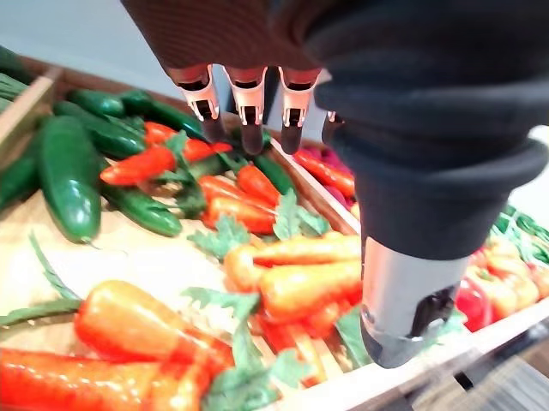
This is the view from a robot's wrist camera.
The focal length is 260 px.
how much further is pixel (160, 187) than pixel (366, 289) from the cam
Answer in centimeters. A rough figure will do. Return JSON.
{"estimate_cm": 24}
Which is farther out, pixel (461, 274) or pixel (237, 179)? Return JSON.
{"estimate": "pixel (237, 179)"}
From pixel (160, 187), how far is pixel (461, 274) in centimeters? A rough figure will do. Return JSON.
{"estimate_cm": 32}
